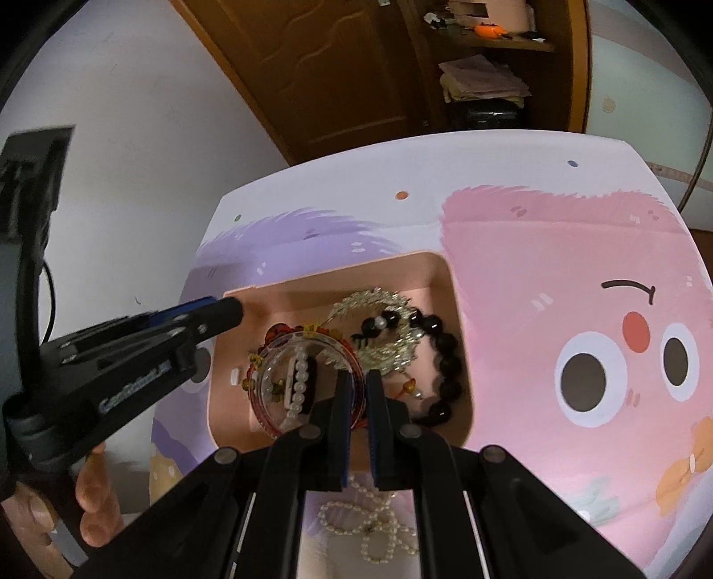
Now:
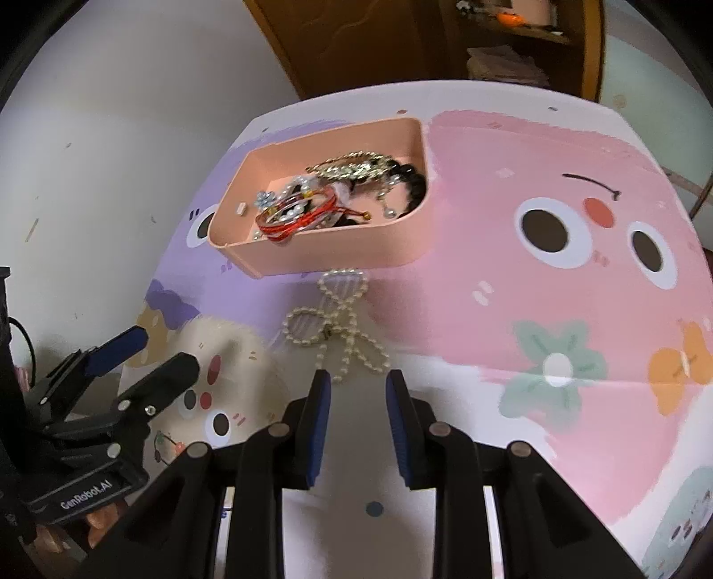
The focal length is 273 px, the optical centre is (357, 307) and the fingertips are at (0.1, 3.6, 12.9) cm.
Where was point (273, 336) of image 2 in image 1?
[311, 523]
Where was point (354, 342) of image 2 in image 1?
[396, 538]
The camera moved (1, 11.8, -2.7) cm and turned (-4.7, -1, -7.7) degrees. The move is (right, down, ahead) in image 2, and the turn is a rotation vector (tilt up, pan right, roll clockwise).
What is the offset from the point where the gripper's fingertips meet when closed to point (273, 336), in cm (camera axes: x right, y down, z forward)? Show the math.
Same point in image 1: (311, 523)
Lens distortion: too large to triangulate
Depth by eye ≈ 19.1 cm
Right of the camera ≈ -6.1 cm
Down from the camera ≈ 2.2 cm
Offset = (right, down, depth) − fingertips = (-6.1, 2.2, 19.1) − (0.1, 3.6, 12.9) = (-6.2, -1.4, 6.2) cm
If I closed now, would that point be between the fingertips? no
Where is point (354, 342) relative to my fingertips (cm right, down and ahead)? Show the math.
Same point in image 1: (396, 538)
Lens distortion: too large to triangulate
Depth by eye ≈ 17.0 cm
Right of the camera = (x − centre x) × depth / focal length = (354 − 357) × 17.0 / 273 = -0.2 cm
Down from the camera = (y − centre y) × depth / focal length = (342 − 307) × 17.0 / 273 = 2.2 cm
Offset = (right, down, depth) − fingertips = (-0.2, 2.2, 17.0) − (0.1, 3.6, 12.9) = (-0.3, -1.4, 4.1) cm
If I closed now, would that point be between the fingertips? no
